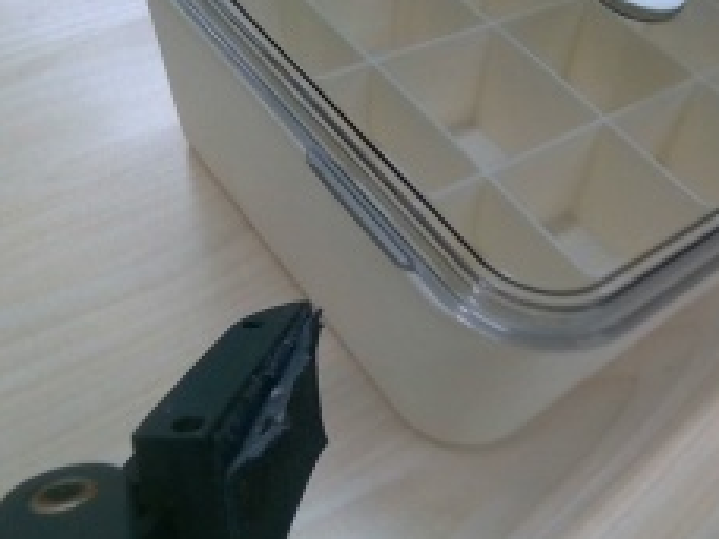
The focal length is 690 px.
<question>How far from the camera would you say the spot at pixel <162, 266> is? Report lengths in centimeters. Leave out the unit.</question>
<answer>24.7</answer>
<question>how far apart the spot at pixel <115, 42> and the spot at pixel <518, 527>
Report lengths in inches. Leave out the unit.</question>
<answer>10.3</answer>
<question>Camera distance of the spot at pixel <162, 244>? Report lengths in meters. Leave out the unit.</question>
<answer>0.252</answer>
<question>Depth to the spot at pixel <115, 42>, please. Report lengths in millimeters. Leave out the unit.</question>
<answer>320</answer>
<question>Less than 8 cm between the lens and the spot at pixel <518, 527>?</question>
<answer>No.</answer>
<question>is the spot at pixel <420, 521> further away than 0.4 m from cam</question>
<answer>No.</answer>
